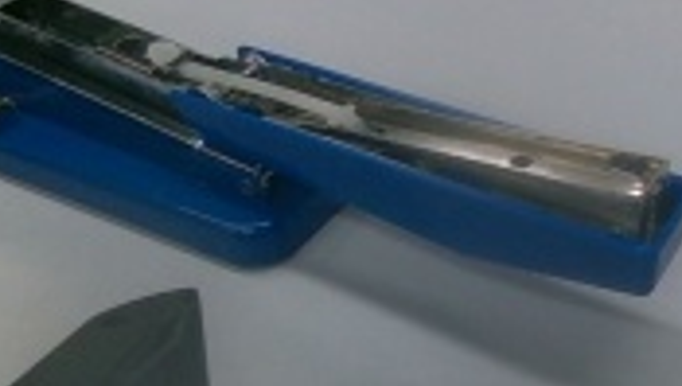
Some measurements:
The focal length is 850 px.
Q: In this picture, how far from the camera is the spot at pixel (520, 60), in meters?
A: approximately 0.258 meters
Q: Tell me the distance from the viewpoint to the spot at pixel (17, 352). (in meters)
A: approximately 0.184 meters
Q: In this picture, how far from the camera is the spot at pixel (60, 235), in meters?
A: approximately 0.213 meters
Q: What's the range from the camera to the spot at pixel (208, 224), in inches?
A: approximately 7.7 inches
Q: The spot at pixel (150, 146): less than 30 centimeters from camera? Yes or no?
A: yes
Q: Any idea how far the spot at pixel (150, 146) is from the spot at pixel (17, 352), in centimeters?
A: approximately 5.7 centimeters
